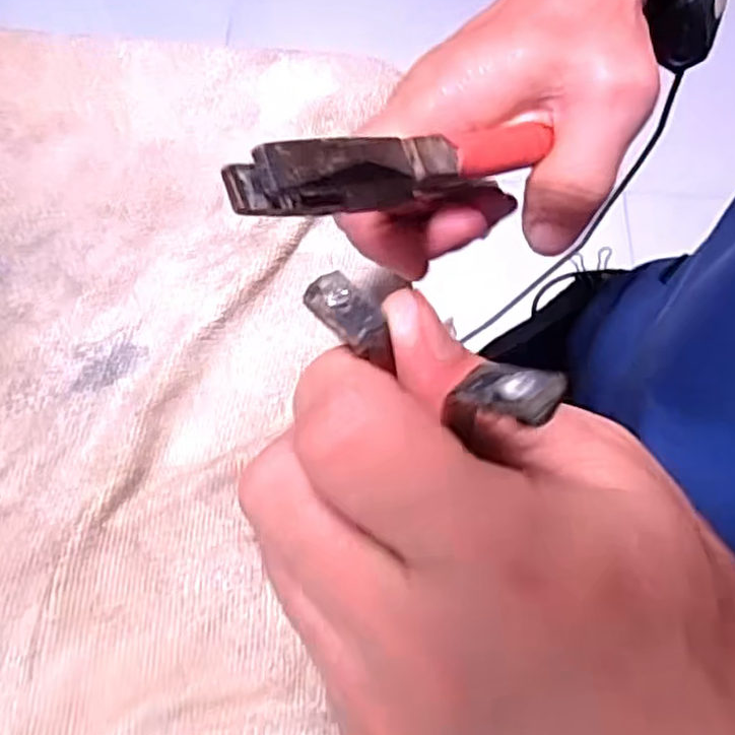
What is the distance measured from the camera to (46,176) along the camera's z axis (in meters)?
0.342

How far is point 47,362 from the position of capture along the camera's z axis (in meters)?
0.303

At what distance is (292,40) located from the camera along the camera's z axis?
165.1 centimetres

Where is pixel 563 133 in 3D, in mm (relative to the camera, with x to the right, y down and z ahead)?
(64, -77, 224)

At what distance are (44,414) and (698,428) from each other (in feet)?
0.899

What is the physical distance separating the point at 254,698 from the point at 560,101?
23.0 centimetres

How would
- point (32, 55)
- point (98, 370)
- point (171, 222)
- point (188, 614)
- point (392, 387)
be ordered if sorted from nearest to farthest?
point (392, 387), point (188, 614), point (98, 370), point (171, 222), point (32, 55)

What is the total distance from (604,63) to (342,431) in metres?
0.163

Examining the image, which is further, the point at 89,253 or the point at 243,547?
the point at 89,253

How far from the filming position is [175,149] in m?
0.350

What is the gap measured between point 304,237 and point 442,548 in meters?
0.228

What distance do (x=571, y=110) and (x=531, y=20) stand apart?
1.43 inches

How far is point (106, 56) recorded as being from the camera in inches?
14.71

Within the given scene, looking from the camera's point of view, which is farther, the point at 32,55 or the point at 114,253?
the point at 32,55

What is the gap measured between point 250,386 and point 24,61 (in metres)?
0.231

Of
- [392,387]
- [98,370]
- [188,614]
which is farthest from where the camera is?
[98,370]

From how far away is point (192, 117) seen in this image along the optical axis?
35.8cm

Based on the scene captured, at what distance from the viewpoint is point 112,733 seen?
24.9 centimetres

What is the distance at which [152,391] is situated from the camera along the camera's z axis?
0.957 feet

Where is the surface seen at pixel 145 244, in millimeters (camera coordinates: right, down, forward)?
(-105, -59, 327)

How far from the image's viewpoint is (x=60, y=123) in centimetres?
35.5

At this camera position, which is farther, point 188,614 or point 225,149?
point 225,149

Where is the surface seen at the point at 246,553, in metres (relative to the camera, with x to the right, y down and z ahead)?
(-0.047, 0.071, 0.277)
